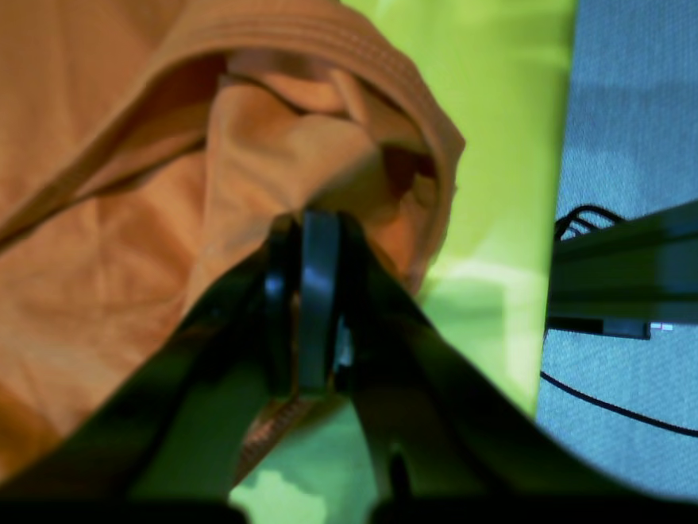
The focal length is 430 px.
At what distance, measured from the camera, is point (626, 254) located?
0.274 meters

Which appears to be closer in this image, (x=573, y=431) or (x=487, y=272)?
(x=487, y=272)

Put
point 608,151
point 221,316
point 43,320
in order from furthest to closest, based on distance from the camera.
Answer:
point 608,151 → point 43,320 → point 221,316

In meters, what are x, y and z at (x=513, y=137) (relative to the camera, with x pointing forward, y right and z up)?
(0.176, 0.063, 0.048)

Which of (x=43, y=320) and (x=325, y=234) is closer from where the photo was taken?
(x=325, y=234)

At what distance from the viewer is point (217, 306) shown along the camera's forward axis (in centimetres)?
8.4

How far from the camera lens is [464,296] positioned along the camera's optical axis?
0.562 ft

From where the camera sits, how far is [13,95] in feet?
0.537

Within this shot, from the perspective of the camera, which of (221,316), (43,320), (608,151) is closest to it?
(221,316)

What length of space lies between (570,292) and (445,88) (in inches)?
8.62

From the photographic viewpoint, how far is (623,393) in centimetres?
88.9

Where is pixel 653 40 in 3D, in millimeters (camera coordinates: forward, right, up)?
(875, 568, 416)

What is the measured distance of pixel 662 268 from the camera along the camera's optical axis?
0.241 meters

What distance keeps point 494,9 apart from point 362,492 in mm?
199

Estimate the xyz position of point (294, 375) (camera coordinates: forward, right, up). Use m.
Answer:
(0.102, -0.013, -0.027)

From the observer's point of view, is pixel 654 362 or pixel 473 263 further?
pixel 654 362

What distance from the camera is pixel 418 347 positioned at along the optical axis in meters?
0.075

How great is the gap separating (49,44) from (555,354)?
94.2 centimetres

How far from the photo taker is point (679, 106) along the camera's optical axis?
2.855 ft

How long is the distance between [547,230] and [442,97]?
0.066 meters

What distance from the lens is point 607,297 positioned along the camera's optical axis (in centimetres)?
28.9

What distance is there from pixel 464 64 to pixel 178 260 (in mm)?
137

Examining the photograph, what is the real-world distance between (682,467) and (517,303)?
3.224 feet
